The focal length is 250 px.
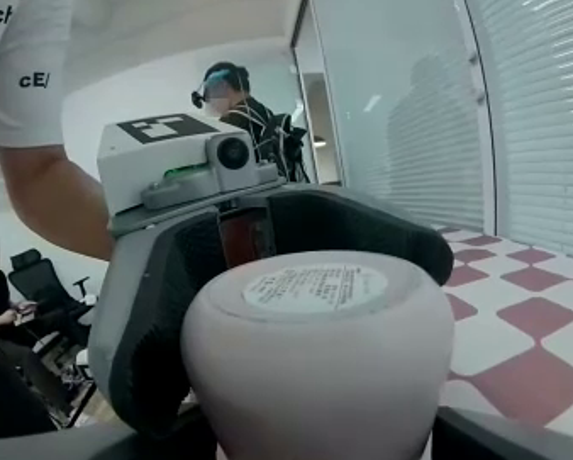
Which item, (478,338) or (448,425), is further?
(478,338)

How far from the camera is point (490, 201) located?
1.631 ft

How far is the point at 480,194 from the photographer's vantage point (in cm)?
53.7

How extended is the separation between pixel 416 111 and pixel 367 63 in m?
0.420

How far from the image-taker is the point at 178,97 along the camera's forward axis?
7.792ft

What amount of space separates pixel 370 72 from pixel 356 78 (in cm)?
15.3

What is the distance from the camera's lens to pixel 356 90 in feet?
3.843

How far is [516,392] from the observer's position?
4.44 inches

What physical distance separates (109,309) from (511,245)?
0.612 m

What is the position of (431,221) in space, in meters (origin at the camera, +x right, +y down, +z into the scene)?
(0.471, -0.043, 0.768)

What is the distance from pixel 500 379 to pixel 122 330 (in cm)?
23.7

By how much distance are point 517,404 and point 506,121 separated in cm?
58.4

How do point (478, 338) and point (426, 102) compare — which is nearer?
point (478, 338)

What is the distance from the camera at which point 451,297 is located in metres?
0.272

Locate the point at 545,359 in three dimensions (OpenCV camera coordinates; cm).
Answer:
(21.3, 9.6, 12.9)

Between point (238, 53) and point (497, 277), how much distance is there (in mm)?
2873

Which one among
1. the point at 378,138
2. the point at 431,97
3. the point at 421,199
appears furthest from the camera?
the point at 378,138

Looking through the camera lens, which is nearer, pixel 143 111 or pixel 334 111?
pixel 334 111

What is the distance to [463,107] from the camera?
0.547 meters

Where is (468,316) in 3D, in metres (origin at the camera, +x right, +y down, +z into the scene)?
(0.196, 0.087, 0.223)

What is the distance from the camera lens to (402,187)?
0.931 metres

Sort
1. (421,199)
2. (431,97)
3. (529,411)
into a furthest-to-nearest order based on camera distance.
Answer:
(421,199), (431,97), (529,411)

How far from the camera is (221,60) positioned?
238.1 cm
